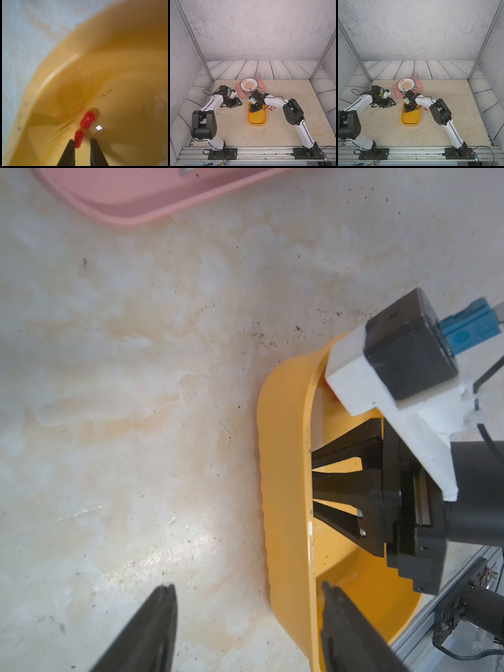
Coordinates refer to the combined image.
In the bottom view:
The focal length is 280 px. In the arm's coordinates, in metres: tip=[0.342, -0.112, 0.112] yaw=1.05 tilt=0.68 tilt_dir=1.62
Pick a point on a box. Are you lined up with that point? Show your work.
Box: at (285, 474)
Spot straight below the gripper: (148, 501)
Offset right in the picture ~ 0.072 m
Offset up in the picture ~ 0.015 m
Picture right, in the arm's axes = (cos(yaw), sin(yaw)) = (cos(1.05), sin(1.05)) = (0.498, 0.867)
Picture up, in the arm's axes = (-sin(yaw), cos(yaw)) = (-0.867, 0.498)
Move = offset right * picture right + offset up * picture up = 0.072 * (0.498, 0.867) + 0.015 * (-0.867, 0.498) = (0.023, 0.070) m
New position = tip + move = (0.342, -0.112) + (0.023, 0.070) = (0.365, -0.042) m
Distance to move = sqrt(0.023**2 + 0.070**2) = 0.074 m
Lined up (within 0.02 m)? 0.074 >= 0.02, so no
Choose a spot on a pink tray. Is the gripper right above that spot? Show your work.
Pink tray: at (132, 198)
Spot straight below the gripper: (148, 501)
Offset right in the picture ~ -0.005 m
Offset up in the picture ~ 0.154 m
Picture right, in the arm's axes = (cos(yaw), sin(yaw)) = (cos(1.05), sin(1.05)) = (0.498, 0.867)
Picture up, in the arm's axes = (-sin(yaw), cos(yaw)) = (-0.867, 0.498)
Move = offset right * picture right + offset up * picture up = -0.005 * (0.498, 0.867) + 0.154 * (-0.867, 0.498) = (-0.136, 0.072) m
New position = tip + move = (0.342, -0.112) + (-0.136, 0.072) = (0.206, -0.040) m
Distance to move = sqrt((-0.136)**2 + 0.072**2) = 0.154 m
Lined up (within 0.02 m)? 0.154 >= 0.02, so no
